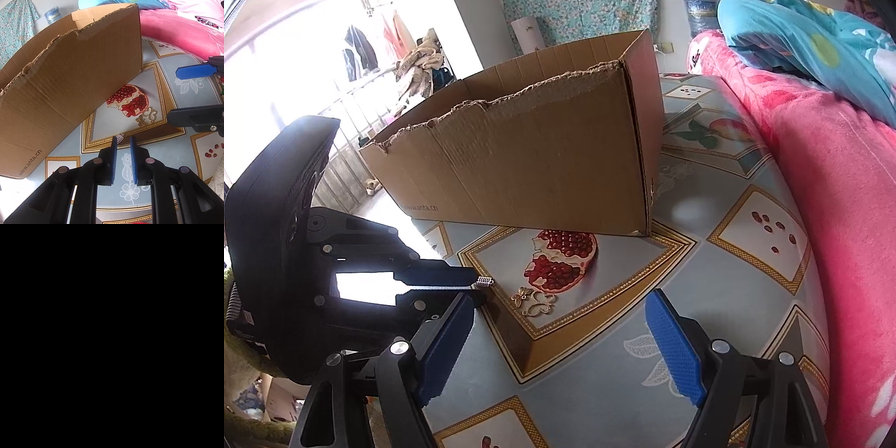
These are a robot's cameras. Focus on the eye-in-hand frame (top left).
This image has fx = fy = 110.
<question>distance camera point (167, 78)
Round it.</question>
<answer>Somewhere near 16 centimeters.</answer>
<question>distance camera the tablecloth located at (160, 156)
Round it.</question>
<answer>Maybe 11 centimeters.</answer>
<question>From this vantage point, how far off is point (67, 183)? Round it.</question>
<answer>6 centimeters or so.</answer>
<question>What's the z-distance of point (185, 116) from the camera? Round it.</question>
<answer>Somewhere near 7 centimeters.</answer>
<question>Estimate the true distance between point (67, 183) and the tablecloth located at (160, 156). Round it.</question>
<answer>About 10 centimeters apart.</answer>
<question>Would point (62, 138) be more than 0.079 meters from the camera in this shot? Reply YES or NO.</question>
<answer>YES.</answer>
